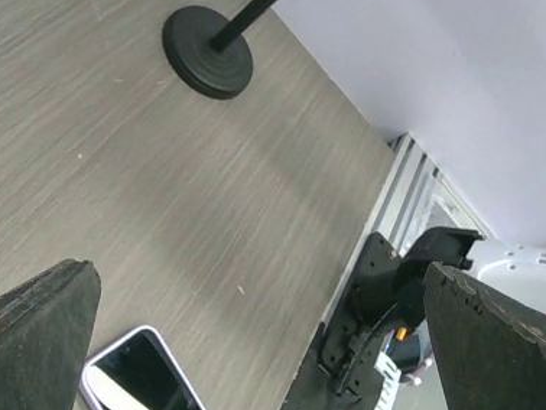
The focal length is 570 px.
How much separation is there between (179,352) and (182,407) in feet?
0.154

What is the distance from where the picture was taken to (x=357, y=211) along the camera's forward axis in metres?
0.708

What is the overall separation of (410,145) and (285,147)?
262 mm

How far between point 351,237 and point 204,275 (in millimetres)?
223

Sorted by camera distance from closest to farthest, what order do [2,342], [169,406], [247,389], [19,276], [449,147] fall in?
[2,342]
[19,276]
[169,406]
[247,389]
[449,147]

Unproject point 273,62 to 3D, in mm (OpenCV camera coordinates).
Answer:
(1, -177, 705)

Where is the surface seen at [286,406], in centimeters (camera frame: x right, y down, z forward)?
(1.3, 19.0, 53.6)

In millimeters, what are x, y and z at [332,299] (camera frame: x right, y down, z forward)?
(66, 104, 626)

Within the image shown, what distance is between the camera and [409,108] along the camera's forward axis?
0.812 metres

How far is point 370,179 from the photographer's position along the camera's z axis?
75.1 centimetres

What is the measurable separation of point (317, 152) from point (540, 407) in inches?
24.38

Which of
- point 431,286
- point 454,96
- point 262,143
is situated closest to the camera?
point 431,286

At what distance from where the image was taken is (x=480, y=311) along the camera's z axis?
111mm

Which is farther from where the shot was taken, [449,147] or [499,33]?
[449,147]

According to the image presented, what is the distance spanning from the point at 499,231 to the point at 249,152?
1.560ft

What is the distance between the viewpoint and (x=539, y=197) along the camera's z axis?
0.822 metres

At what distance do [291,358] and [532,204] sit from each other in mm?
482

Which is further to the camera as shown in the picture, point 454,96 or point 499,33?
point 454,96

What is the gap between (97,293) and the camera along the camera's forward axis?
0.492 ft

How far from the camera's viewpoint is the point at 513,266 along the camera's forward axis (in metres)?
0.506

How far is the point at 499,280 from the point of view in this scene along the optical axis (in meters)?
0.509

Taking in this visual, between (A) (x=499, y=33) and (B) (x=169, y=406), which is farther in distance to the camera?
(A) (x=499, y=33)

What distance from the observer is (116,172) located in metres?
0.506
